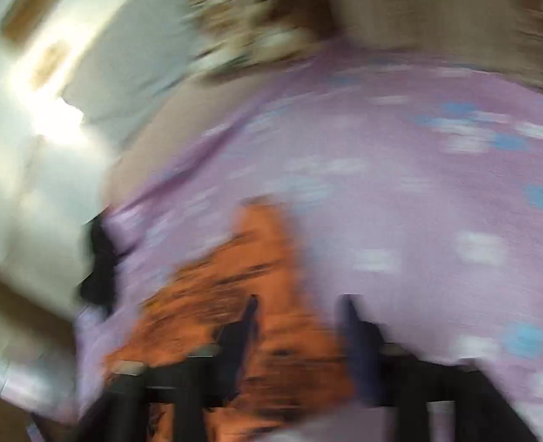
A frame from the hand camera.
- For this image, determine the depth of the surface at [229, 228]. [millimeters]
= 390
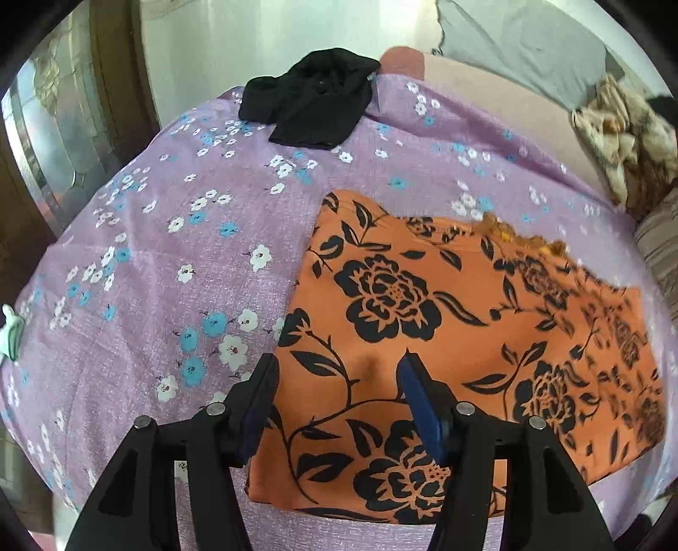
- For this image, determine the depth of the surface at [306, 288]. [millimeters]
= 181
